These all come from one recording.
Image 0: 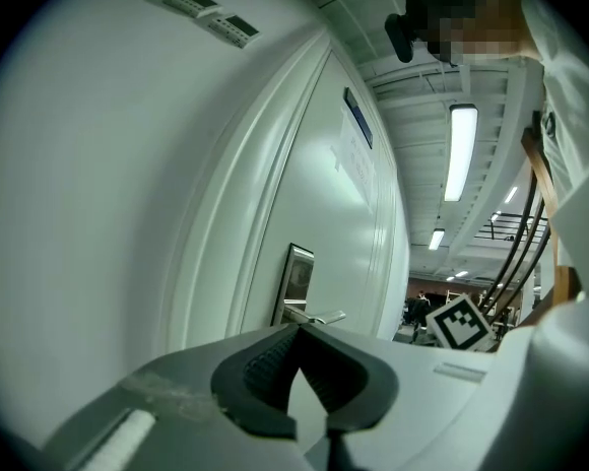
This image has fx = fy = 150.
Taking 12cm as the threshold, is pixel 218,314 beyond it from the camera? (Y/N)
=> Y
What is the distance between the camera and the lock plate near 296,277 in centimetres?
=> approximately 27cm
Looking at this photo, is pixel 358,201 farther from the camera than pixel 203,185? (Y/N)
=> Y
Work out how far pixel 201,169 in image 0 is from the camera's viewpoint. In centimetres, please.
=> approximately 15cm
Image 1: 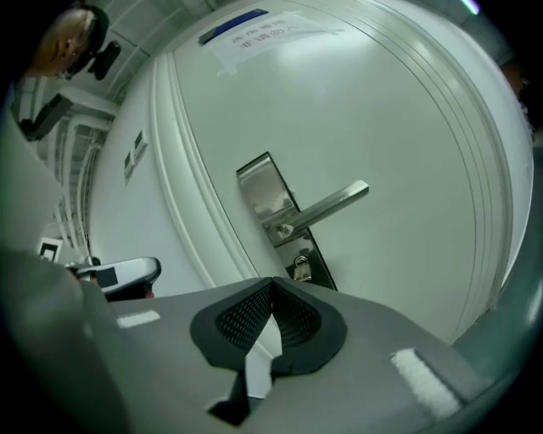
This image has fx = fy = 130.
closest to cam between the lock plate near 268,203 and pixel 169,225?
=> the lock plate near 268,203
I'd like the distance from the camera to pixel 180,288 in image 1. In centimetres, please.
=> approximately 31cm
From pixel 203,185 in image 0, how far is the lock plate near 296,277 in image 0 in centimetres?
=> approximately 21cm
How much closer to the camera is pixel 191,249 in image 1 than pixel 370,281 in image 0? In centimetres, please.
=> 40cm
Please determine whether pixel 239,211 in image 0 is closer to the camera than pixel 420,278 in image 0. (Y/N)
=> Y
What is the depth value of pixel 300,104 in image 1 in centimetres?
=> approximately 18cm
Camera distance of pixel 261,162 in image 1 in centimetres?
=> approximately 20cm
